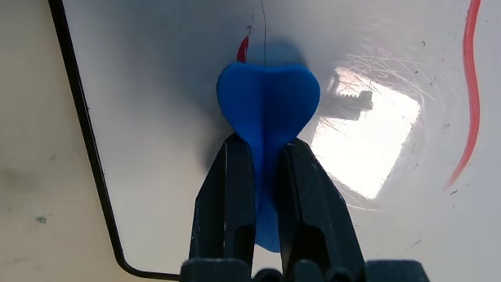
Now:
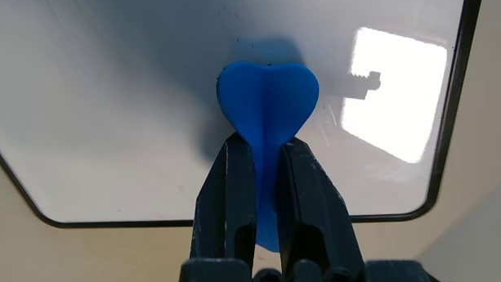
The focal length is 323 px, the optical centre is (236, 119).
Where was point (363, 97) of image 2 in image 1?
moved
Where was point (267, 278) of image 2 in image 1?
on the gripper
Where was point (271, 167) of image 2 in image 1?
moved
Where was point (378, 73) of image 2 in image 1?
moved
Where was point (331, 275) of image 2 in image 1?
on the gripper
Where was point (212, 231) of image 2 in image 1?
on the gripper
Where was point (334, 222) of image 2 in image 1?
on the gripper
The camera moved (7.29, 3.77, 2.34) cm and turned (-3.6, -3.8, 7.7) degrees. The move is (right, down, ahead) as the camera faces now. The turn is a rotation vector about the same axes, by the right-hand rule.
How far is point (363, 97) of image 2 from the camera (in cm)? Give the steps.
Match in image 1: it moved, so can't triangulate
Estimated depth ≈ 14.0 cm
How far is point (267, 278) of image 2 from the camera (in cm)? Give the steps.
Match in image 1: it moves with the camera, so can't triangulate
Estimated depth ≈ 6.6 cm
